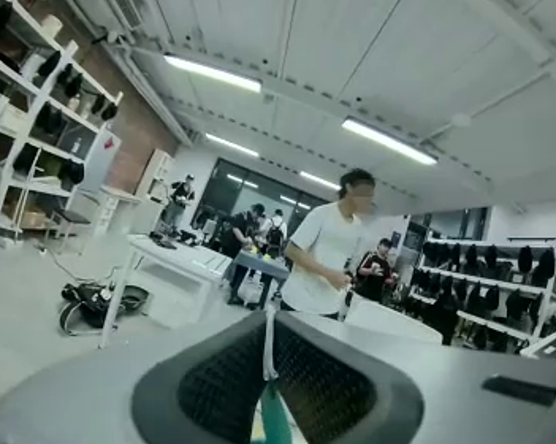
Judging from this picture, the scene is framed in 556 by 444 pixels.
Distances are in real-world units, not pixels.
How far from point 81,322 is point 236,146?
13.668 ft

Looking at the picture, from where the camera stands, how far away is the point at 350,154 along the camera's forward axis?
4.24 meters

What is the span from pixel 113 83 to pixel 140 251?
11.065 feet

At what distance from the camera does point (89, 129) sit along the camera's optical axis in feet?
8.02

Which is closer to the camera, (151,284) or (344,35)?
(151,284)

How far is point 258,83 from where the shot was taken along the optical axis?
7.786ft

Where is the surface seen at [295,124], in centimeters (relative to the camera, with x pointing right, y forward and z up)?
(30.8, 388.1, 166.6)

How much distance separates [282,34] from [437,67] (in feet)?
5.01

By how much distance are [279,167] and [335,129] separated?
64.75 inches

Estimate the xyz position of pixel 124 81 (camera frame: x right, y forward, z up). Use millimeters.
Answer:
(-2590, 3168, 2313)

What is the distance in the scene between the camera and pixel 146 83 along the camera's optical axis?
10.709 feet

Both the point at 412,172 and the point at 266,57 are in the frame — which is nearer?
the point at 266,57

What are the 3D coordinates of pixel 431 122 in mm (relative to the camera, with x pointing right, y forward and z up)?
(1865, 2461, 1149)

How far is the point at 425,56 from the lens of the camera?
1612mm

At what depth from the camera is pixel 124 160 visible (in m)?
4.20

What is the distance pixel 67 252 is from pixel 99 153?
137.5cm

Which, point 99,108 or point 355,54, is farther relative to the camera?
point 99,108

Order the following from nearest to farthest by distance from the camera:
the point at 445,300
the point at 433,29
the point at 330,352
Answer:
the point at 330,352
the point at 433,29
the point at 445,300

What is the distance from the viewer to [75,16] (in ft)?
5.48

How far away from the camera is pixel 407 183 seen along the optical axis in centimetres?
442.7

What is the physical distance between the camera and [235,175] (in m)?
4.85

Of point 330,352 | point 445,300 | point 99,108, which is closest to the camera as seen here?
point 330,352

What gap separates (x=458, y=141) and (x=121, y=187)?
5961 millimetres
